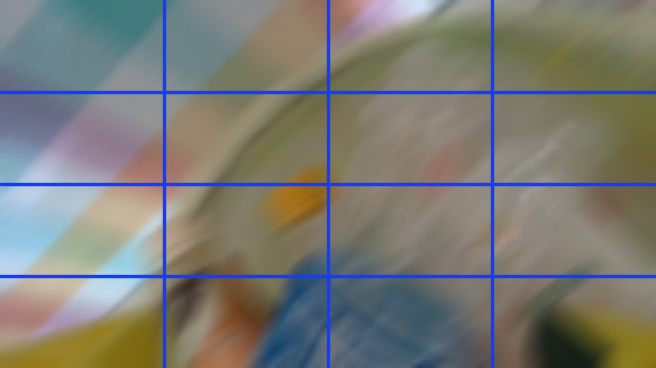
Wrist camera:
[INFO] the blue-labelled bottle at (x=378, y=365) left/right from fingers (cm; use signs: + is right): 0.9
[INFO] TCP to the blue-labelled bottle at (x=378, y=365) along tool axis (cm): 1.2
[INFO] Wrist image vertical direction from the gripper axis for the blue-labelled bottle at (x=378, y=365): down
